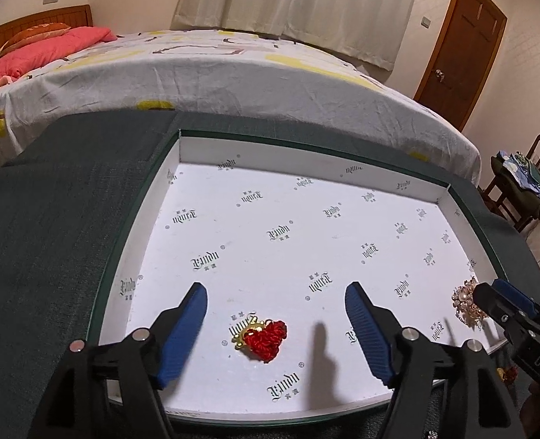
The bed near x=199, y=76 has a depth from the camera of 36 cm.
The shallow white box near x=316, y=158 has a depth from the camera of 22 cm.
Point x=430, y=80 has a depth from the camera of 150 cm.
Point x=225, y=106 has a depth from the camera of 39 cm.
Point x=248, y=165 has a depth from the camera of 22 cm.
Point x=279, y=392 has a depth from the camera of 10 cm.
